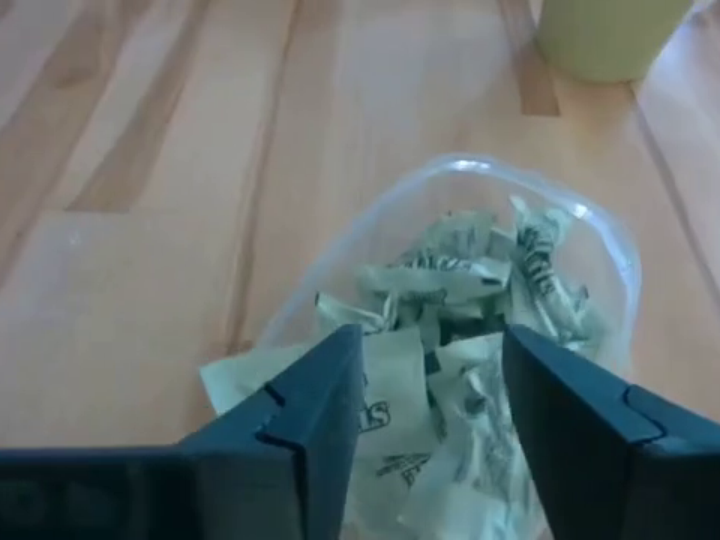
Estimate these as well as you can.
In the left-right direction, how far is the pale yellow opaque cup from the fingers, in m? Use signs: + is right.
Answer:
0.105
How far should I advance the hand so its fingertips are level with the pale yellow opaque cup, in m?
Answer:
0.210
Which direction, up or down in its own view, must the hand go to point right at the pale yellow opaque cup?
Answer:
up
